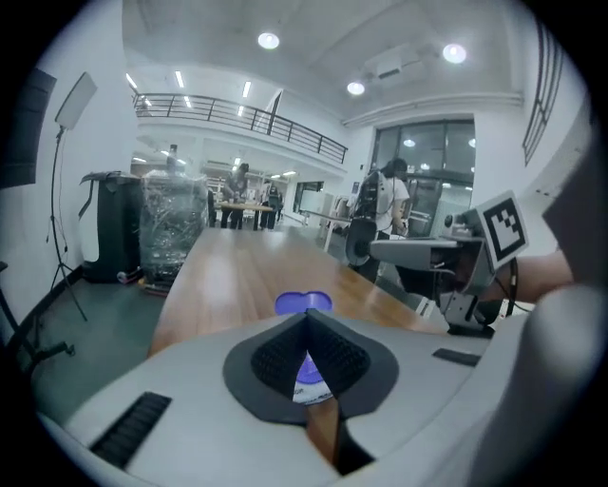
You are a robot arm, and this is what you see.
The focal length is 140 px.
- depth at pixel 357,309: 32.1 centimeters.
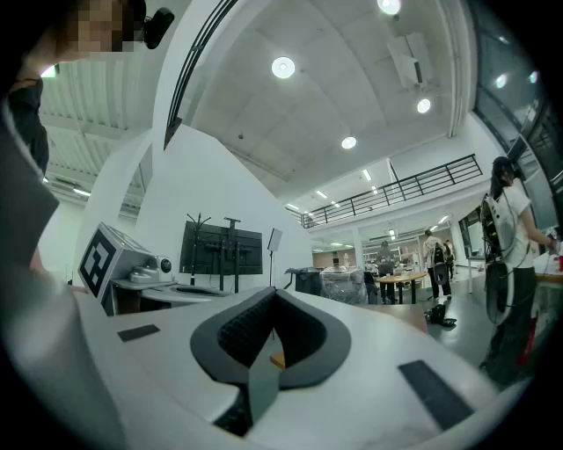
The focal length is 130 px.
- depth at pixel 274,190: 713.4 centimeters.
